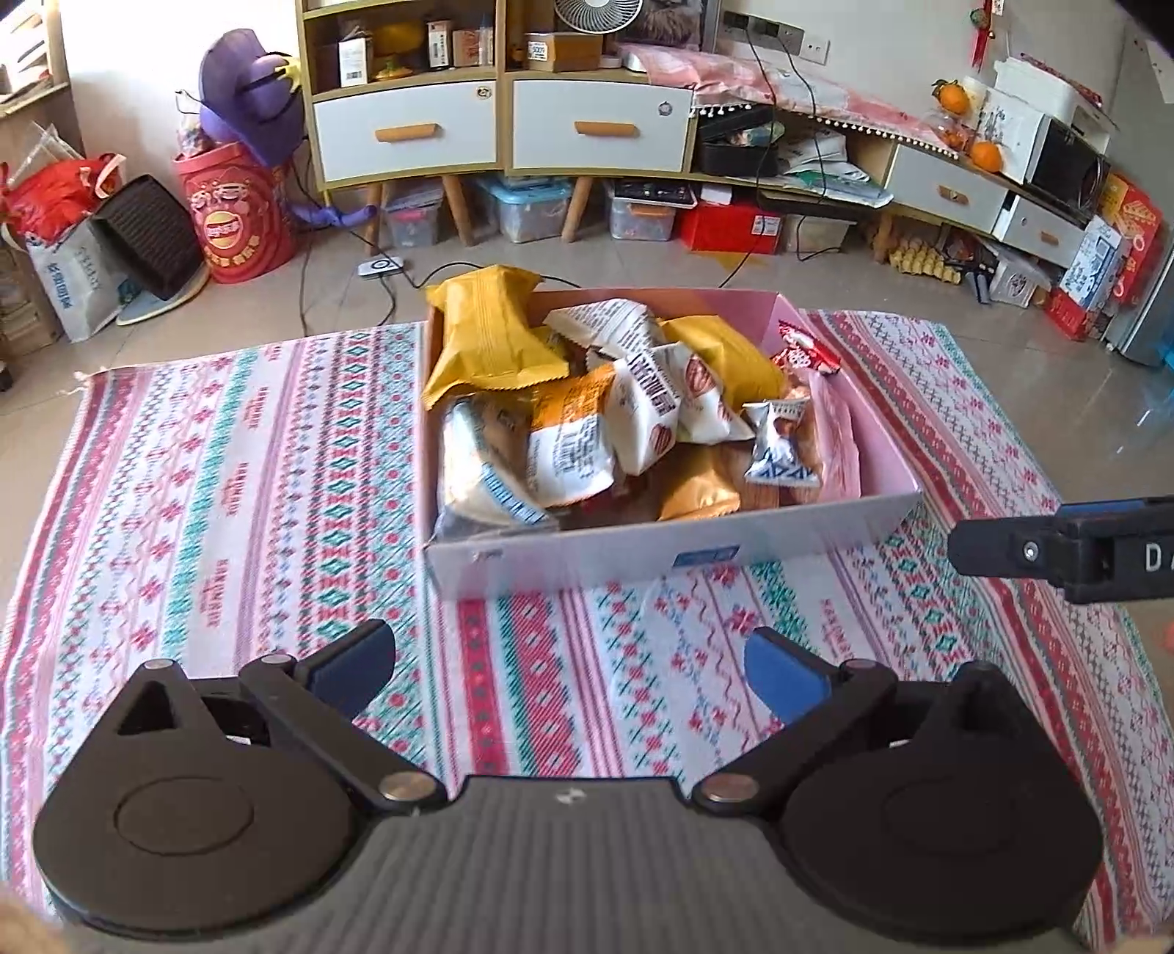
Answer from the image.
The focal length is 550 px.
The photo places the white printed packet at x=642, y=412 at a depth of 25.8 cm.
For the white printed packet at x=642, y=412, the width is 3.8 cm.
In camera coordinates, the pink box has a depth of 23.6 cm.
